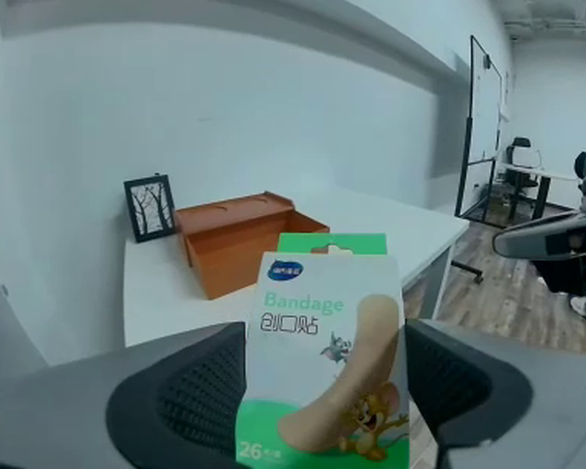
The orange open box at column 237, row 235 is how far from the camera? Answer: 49.9 cm
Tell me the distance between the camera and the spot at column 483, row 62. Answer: 123.2 cm
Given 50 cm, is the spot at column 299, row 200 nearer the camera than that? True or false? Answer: False
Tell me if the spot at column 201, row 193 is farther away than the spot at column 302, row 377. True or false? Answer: True
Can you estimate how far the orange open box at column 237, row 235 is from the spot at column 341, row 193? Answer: 55.0 cm
